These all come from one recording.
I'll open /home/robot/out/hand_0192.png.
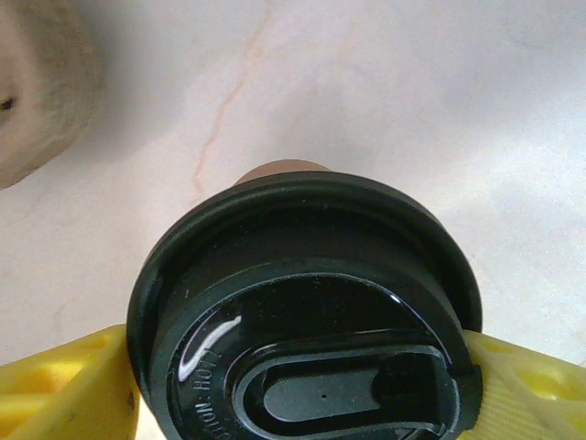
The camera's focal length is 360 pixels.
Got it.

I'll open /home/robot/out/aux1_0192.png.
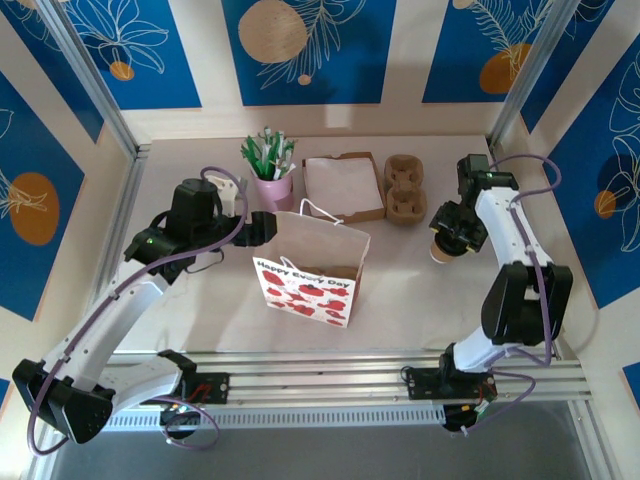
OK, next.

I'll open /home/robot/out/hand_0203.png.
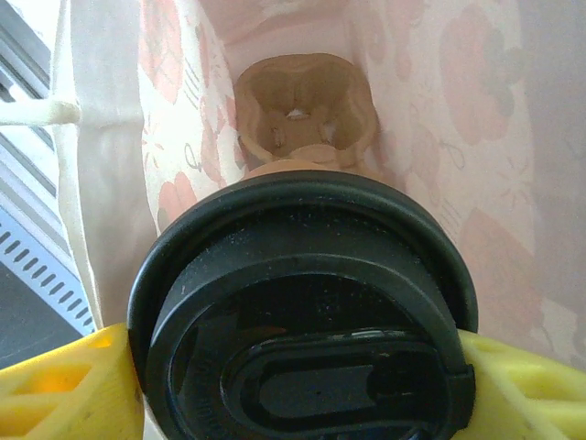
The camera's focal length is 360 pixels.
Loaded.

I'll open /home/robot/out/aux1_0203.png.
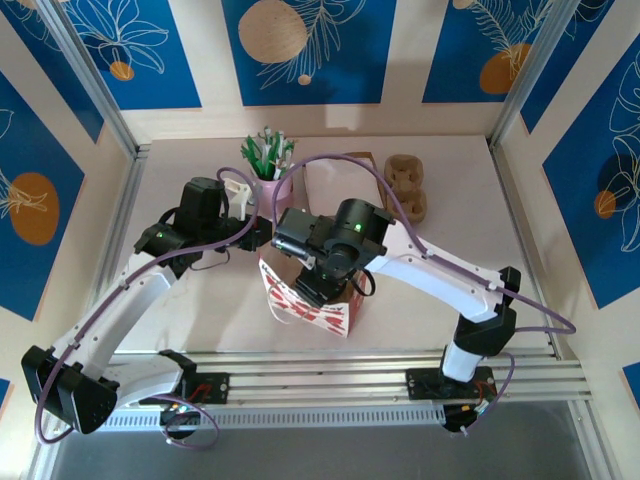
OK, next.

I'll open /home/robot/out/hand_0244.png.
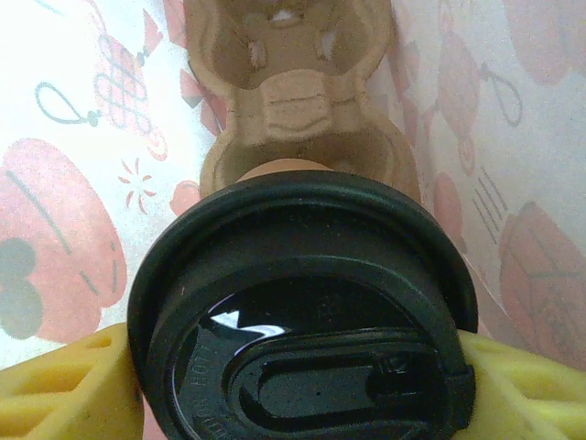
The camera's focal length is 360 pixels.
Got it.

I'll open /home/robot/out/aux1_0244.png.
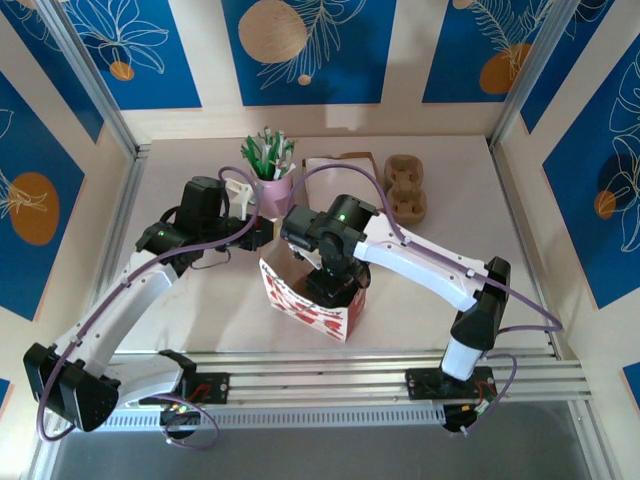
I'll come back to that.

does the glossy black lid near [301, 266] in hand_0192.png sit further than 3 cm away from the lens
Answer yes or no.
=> Yes
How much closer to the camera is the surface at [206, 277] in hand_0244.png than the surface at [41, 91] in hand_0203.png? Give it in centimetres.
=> 23.7
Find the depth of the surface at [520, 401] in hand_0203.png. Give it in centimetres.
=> 6.3
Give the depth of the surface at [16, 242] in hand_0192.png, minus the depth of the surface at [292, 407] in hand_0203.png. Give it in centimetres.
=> 15.1
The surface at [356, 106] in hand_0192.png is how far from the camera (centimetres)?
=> 19.3
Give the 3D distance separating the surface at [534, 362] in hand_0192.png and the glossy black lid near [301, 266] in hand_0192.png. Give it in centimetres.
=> 5.3
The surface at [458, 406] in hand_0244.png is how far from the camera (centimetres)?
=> 7.6
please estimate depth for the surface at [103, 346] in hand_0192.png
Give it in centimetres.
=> 8.0
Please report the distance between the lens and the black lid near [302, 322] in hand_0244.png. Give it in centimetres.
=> 7.1
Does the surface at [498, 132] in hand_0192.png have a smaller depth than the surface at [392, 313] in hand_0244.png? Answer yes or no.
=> No
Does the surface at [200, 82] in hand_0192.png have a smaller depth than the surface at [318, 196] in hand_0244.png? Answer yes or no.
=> No
